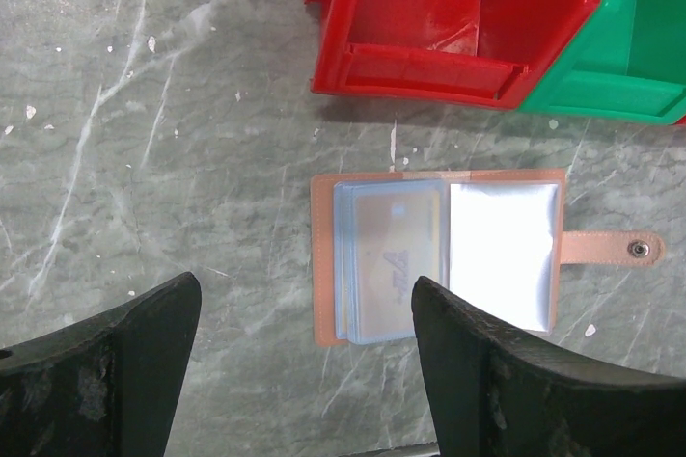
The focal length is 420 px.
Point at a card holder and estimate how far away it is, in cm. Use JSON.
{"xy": [459, 227], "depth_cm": 25.6}
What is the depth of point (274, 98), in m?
0.230
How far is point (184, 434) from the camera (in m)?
0.245
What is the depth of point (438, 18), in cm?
24.6
